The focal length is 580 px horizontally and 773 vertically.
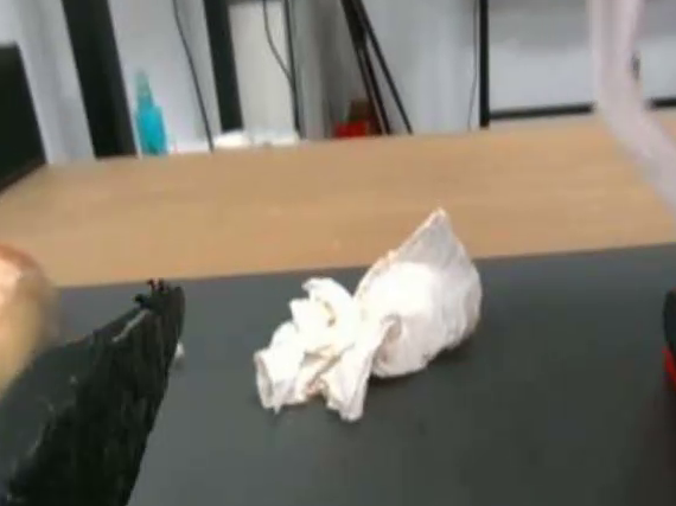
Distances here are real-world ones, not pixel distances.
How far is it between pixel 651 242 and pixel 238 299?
0.886ft

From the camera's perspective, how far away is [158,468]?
0.24 metres

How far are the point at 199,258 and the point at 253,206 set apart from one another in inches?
3.07

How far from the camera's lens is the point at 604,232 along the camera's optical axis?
38.9 cm

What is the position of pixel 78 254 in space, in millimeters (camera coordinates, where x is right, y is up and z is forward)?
(-192, -2, 444)

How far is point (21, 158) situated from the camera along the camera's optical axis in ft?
2.02

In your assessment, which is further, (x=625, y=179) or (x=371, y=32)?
(x=371, y=32)

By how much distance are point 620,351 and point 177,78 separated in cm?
108.9

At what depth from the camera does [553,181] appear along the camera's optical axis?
1.509ft

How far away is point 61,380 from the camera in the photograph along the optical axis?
0.305ft

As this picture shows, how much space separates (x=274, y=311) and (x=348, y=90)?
8.409ft

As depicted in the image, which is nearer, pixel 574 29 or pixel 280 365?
pixel 280 365

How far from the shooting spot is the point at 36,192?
57.3 centimetres

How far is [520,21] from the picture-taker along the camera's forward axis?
8.397 feet

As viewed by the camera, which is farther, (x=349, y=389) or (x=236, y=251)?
(x=236, y=251)

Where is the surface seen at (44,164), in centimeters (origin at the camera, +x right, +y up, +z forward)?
(-31.6, 7.1, 65.3)

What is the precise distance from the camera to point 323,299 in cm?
27.5
